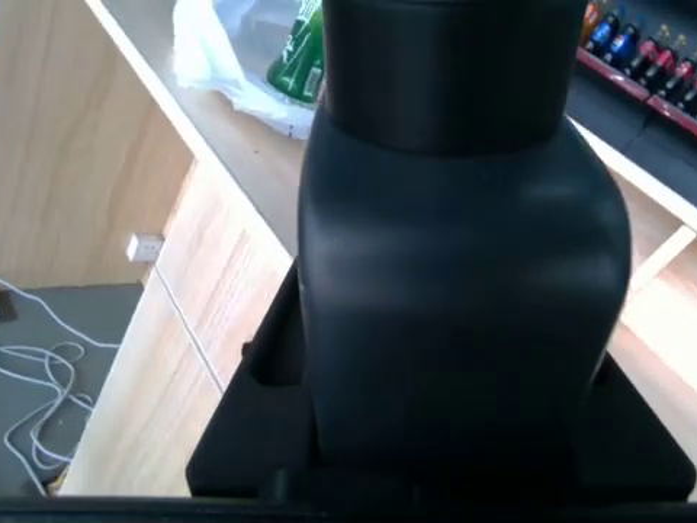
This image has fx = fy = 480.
How far is it from the surface at (x=630, y=342) over to the surface at (x=259, y=58)? Approximately 59.4 cm.
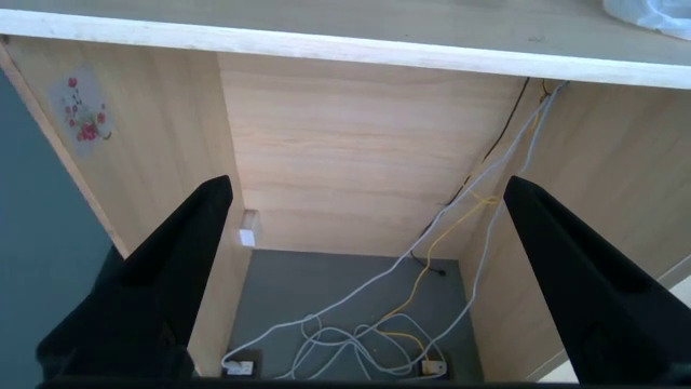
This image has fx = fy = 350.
How far is it from the surface at (x=374, y=339) over to the surface at (x=455, y=191)? Approximately 51.9 cm.
